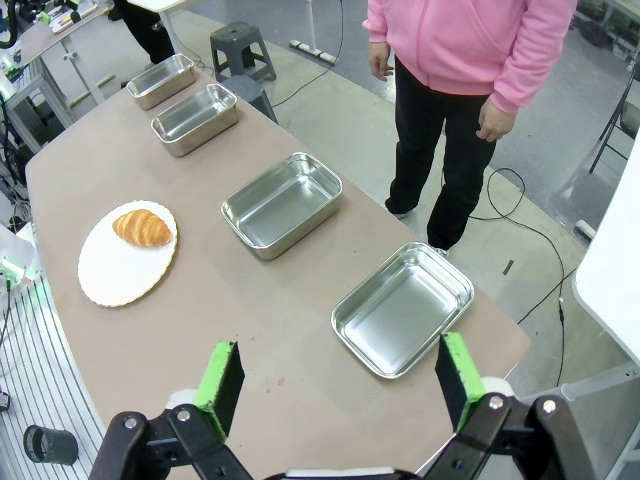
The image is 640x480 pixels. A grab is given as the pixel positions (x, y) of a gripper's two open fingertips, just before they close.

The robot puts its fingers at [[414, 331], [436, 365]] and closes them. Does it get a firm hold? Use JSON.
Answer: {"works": true}

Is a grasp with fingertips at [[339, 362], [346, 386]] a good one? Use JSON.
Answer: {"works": false, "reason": "misses"}

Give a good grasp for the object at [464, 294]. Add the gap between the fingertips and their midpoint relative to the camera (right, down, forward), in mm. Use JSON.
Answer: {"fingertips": [[432, 324], [451, 335]], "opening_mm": 32, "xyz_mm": [172, 117, 482]}

